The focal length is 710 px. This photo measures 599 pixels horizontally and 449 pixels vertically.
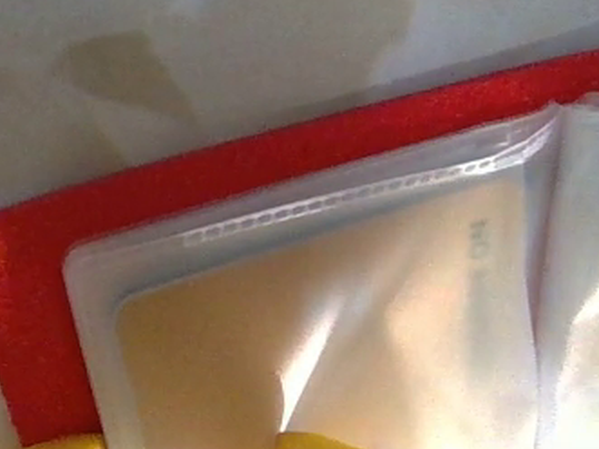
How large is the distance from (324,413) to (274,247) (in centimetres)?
2.6

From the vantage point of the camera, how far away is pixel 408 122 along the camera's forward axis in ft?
0.29

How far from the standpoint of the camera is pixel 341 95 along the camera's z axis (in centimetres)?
8.5

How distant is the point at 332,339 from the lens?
9.2cm

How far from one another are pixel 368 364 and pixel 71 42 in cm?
5.6

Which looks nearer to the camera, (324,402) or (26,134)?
(26,134)

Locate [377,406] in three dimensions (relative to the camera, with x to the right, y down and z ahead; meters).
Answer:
(0.010, 0.025, 0.100)

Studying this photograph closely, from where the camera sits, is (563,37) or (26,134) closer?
(26,134)

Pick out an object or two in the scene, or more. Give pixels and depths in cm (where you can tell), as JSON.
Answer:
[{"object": "clear pocket", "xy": [377, 292]}, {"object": "pale card", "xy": [214, 364], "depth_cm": 8.6}]

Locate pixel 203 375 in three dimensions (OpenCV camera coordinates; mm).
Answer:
(-12, 18, 86)

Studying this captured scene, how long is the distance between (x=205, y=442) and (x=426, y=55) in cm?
5.5

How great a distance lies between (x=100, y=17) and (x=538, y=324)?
0.07 meters

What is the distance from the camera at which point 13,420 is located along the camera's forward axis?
8.1cm

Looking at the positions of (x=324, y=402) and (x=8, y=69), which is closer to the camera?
(x=8, y=69)

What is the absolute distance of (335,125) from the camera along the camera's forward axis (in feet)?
0.28

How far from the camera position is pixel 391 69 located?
0.284 feet

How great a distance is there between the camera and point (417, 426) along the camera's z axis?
0.10 metres

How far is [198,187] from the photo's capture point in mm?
79
